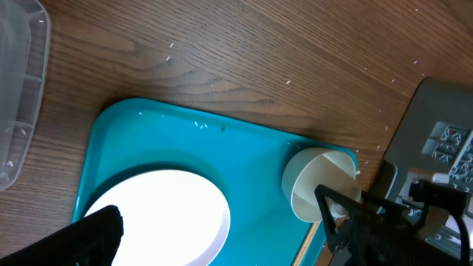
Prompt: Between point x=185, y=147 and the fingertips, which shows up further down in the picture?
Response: the fingertips

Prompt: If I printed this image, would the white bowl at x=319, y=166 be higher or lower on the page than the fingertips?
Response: higher

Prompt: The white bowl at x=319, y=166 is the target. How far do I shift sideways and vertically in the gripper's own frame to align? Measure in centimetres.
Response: right 11.4cm and down 11.6cm

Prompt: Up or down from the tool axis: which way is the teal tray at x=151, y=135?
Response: down

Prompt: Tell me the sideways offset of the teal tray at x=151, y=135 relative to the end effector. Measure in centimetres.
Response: left 9.9cm

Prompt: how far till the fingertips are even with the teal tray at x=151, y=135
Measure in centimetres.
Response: around 17.8cm

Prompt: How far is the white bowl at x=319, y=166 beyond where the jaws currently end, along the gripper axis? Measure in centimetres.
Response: around 20.9cm

